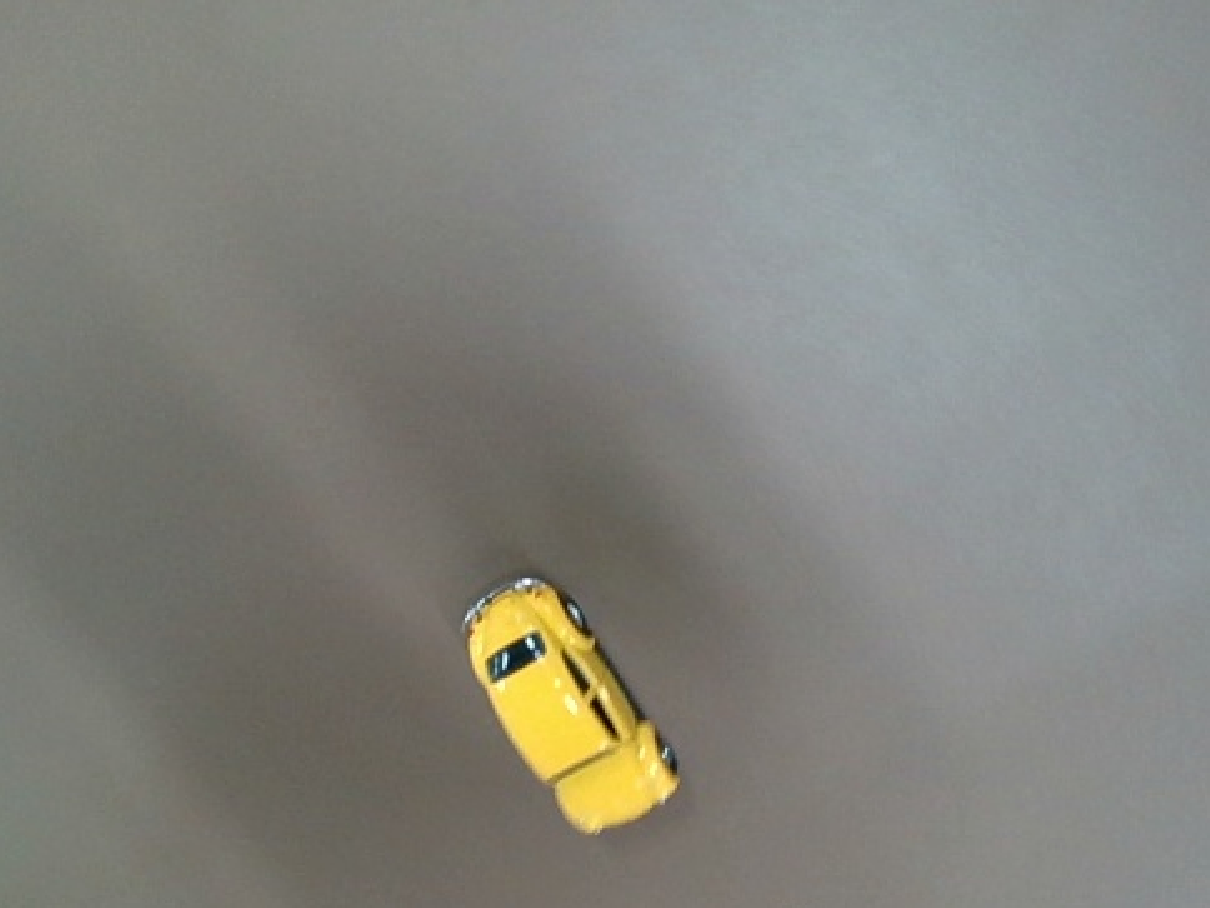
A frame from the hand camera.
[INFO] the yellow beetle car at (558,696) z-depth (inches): 14.3
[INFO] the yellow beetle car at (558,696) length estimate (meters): 0.107
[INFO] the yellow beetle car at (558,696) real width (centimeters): 4.8
